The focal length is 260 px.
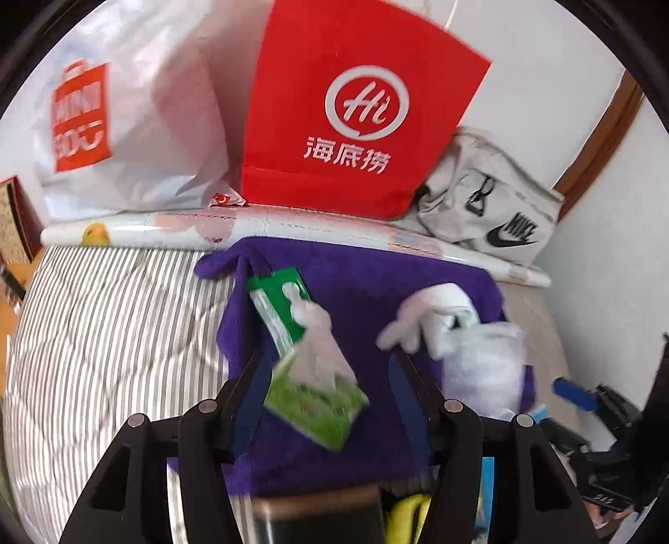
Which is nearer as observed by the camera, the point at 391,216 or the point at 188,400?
the point at 188,400

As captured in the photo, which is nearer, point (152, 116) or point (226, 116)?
point (152, 116)

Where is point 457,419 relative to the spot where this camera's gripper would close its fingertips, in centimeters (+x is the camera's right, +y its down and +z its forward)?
(4.0, 0.5, -6.4)

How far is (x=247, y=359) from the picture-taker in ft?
0.566

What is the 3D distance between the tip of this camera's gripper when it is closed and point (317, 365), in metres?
0.044

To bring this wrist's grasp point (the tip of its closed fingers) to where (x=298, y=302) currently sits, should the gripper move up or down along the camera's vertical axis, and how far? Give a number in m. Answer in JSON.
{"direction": "up", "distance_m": 0.025}

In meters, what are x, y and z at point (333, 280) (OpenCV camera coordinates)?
(0.003, -0.010, 0.257)

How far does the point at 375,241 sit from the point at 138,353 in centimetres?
26.0

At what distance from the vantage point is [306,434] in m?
0.157

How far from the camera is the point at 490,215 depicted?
0.318m

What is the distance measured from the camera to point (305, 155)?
25.1 cm

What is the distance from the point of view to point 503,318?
11.49 inches

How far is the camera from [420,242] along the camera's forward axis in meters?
0.300

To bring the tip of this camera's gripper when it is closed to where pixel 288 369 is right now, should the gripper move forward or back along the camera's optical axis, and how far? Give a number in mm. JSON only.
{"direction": "forward", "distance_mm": 40}

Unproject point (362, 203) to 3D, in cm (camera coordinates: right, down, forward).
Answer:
(4.1, -11.3, 31.7)

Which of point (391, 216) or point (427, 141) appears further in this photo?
point (391, 216)

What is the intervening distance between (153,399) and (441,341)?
0.275m

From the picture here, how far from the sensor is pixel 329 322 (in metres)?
0.206

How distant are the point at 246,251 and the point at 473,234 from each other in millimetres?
318

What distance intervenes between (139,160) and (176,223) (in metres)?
0.075

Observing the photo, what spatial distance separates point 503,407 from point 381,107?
1.047ft

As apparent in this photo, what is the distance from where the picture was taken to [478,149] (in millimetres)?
274

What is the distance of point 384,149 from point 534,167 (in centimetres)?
45.6

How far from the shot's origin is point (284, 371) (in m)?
0.169

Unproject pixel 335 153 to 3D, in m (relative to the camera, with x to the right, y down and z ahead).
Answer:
(0.005, -0.150, 0.252)

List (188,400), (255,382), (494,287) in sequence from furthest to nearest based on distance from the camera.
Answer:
(494,287), (188,400), (255,382)

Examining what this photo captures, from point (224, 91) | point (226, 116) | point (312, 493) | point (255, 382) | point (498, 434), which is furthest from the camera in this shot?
point (226, 116)
